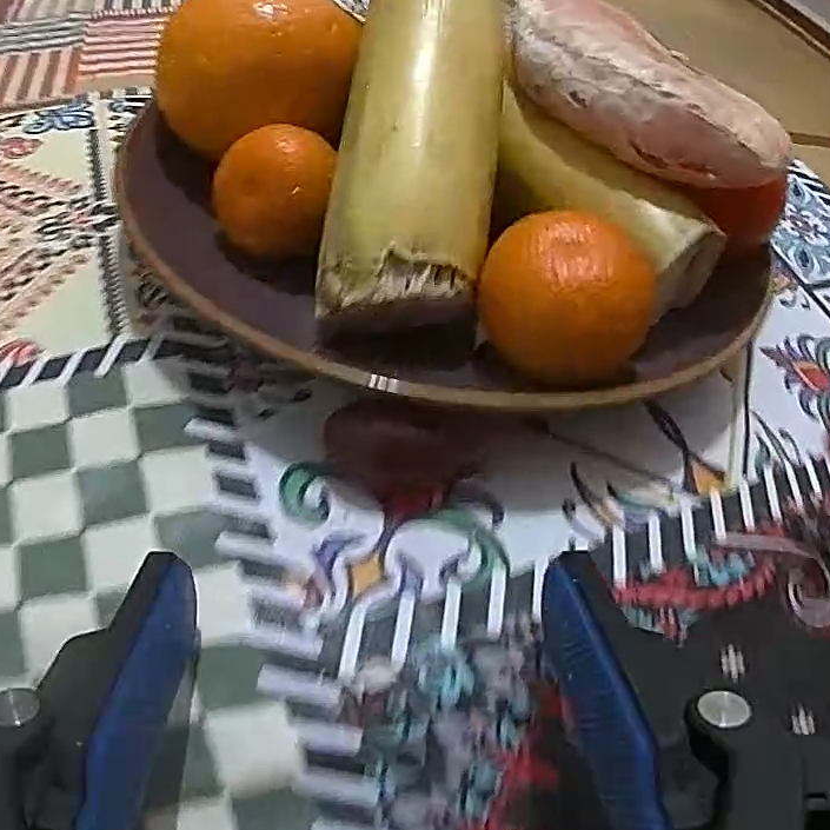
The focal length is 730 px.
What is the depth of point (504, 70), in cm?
17.2
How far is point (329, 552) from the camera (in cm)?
14.2
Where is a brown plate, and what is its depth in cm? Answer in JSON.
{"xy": [263, 306], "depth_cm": 16.1}
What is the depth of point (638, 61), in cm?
15.3
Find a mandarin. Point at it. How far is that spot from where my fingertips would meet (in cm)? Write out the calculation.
Where the fingertips would meet: at (370, 570), depth: about 13.1 cm
Mandarin: at (563, 296), depth: about 14.0 cm
Ahead = object depth - fingertip depth = 14.0 - 13.1 = 0.9 cm
Right of the fingertips: about 3.8 cm
Down from the fingertips: about -5.2 cm
Total distance = sqrt(ahead^2 + right^2 + down^2) = sqrt(0.9^2 + 3.8^2 + (-5.2)^2) = 6.5 cm
